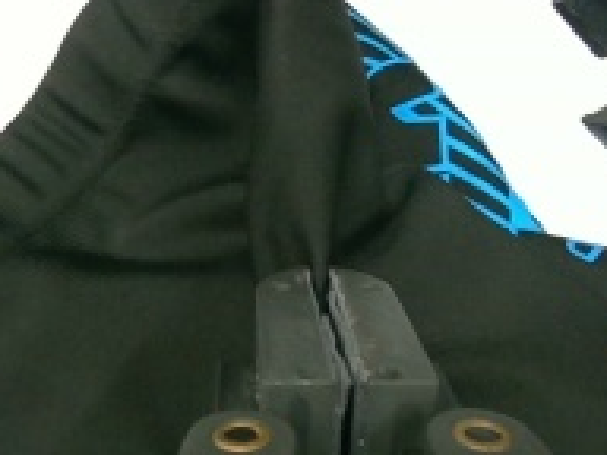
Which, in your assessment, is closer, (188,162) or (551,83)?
(188,162)

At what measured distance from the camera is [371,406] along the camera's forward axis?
7.7 cm

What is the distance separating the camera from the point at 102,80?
17.8cm

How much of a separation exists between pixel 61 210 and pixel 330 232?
0.246 feet

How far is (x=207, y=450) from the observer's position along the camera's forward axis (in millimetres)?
69

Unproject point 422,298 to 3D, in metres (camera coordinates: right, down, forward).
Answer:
(0.026, 0.016, 0.153)

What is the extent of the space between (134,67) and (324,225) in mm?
80

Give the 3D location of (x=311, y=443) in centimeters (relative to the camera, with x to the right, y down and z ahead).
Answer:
(0.1, 2.6, 8.0)

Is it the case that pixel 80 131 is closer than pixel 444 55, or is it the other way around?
pixel 80 131

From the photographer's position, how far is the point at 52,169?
17.0 cm

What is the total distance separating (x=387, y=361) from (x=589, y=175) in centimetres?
14.2

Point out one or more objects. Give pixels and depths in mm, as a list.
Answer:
- black garment (115, 292): 160 mm

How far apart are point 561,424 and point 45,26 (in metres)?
0.202

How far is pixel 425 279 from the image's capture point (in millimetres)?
156

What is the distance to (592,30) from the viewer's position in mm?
177

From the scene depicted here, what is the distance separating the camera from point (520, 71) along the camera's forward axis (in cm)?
22.0

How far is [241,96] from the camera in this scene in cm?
18.3

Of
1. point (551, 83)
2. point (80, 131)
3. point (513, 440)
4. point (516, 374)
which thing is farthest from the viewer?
point (551, 83)
